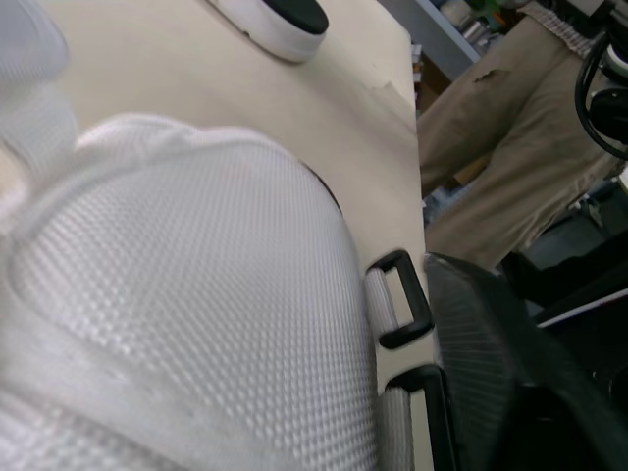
**how far away is the tabletop near [244, 87] from the camera in this shot
Report lengths in mm. A rough figure will do. Tell me briefly.**
I'd say 234 millimetres.

**pixel [350, 90] or pixel [299, 333] nearer to camera
Tell me briefly.**
pixel [299, 333]

**Pixel [336, 90] closer than 200 millimetres to the lens? (Y/N)**
N

**Please report the distance between the lens and pixel [151, 420]. Report lengths in mm. A rough figure will do. Tell me briefly.**
I'd say 70 millimetres.

